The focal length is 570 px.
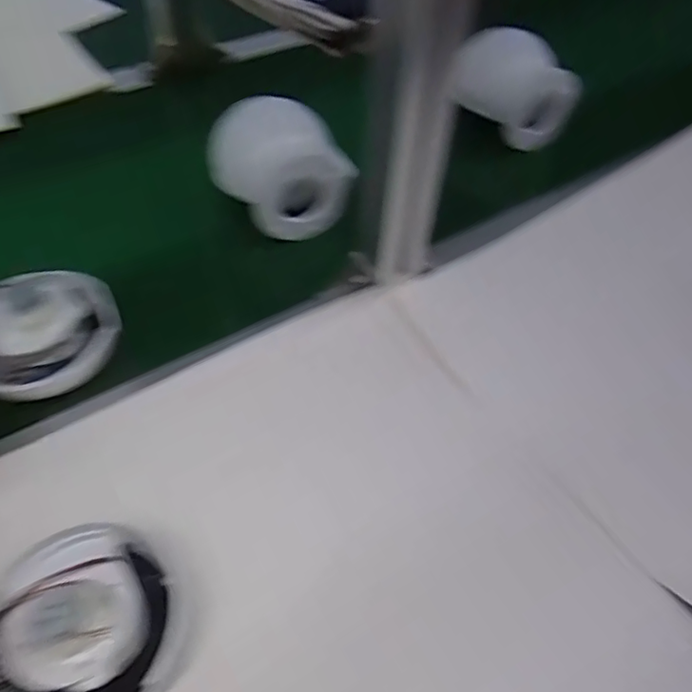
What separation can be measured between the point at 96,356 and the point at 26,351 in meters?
0.046

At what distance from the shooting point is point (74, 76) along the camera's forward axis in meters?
0.678

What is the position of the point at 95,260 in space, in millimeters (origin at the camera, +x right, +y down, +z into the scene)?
(-263, -89, 598)

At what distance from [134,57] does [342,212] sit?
0.452m

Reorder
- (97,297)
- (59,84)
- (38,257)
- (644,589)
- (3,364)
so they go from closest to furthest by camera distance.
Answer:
(644,589), (3,364), (97,297), (38,257), (59,84)

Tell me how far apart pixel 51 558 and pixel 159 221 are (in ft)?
1.256

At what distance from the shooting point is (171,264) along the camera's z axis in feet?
1.998

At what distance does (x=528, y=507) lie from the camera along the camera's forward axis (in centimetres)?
40.0

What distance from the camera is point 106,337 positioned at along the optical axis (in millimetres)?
423

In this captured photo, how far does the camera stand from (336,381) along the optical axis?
1.507 feet

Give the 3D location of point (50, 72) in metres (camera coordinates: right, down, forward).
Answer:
(-0.353, -0.327, 0.681)

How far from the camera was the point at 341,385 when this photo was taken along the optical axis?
0.459m

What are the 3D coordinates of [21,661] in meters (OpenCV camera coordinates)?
(-0.160, 0.155, 0.280)

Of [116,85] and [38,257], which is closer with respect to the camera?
[38,257]

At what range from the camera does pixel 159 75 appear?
693 mm

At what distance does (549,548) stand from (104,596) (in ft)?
0.926

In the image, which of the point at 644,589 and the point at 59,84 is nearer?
the point at 644,589

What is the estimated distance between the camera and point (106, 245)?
603 millimetres

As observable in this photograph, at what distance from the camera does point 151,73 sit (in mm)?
697

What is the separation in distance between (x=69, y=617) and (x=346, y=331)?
26.6 centimetres

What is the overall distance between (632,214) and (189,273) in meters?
0.518

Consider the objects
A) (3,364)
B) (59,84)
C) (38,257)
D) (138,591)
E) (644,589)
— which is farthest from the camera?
(59,84)

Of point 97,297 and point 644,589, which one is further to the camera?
point 97,297
